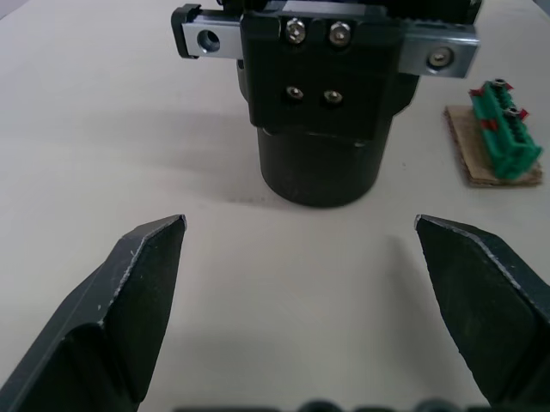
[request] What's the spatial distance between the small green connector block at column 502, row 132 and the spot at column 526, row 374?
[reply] 9.8cm
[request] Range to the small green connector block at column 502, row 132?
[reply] 12.8cm
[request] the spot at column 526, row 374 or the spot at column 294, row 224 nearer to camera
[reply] The spot at column 526, row 374
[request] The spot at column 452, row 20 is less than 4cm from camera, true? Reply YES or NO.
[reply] NO
